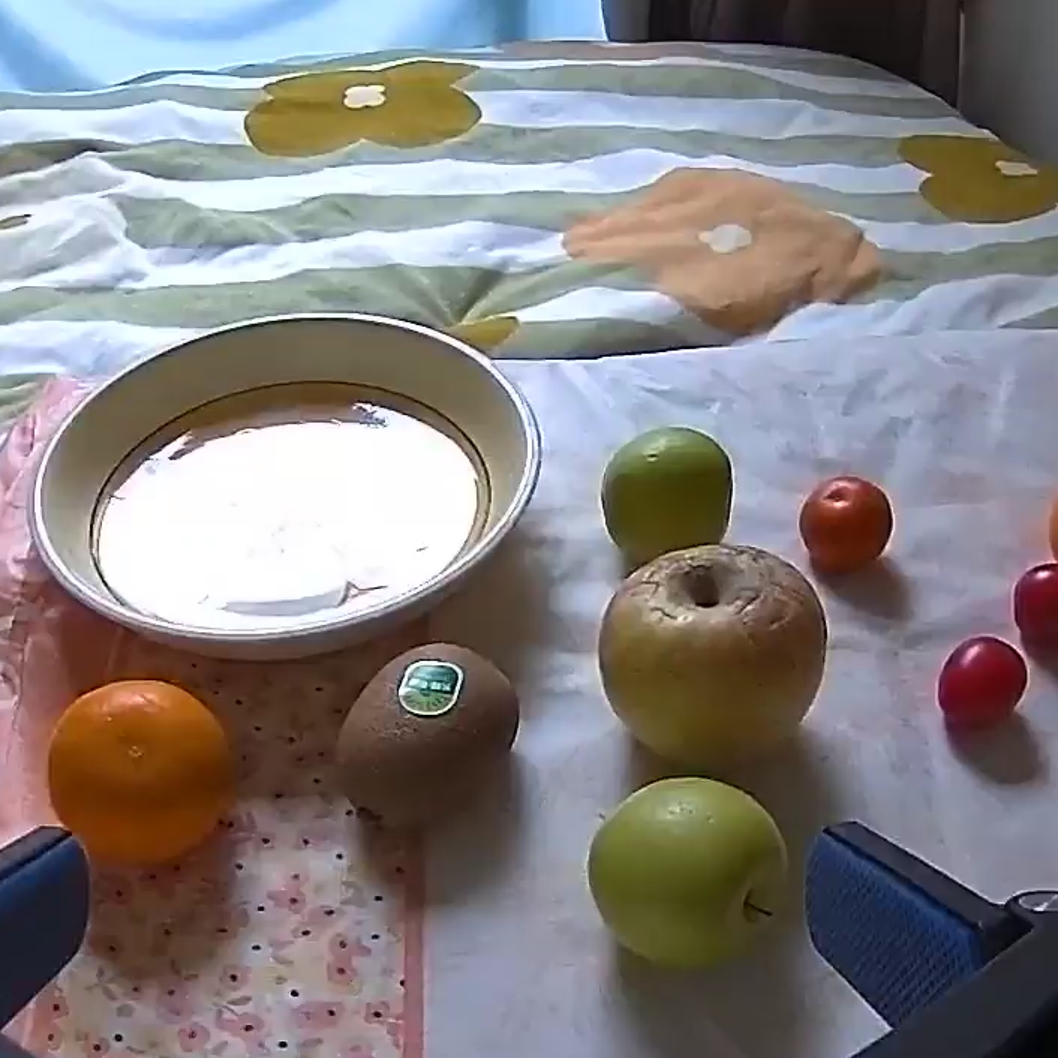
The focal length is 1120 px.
Query: Horizontally in the photo, is the path from the green apple at (688, 856) to the kiwi to the right or to the left?
Result: Left.
Query: From the camera's view, to reach the large yellowish apple at (712, 640), which way must the orange at (138, 769) travel horizontally?
Result: Right.
Query: Is the green apple at (688, 856) narrower than a width of 0.02 meters? Yes or no?
Result: No.
Query: Taking the large yellowish apple at (712, 640) as the starting point, is the green apple at (688, 856) up or down in the frame?
Result: Down.
Query: Suppose the fingers open to 0.075 meters. Is the kiwi narrow enough to slip between them? Yes or no?
Result: Yes.
Query: Is the measured width of the orange at (138, 769) below 0.04 meters? Yes or no?
Result: No.
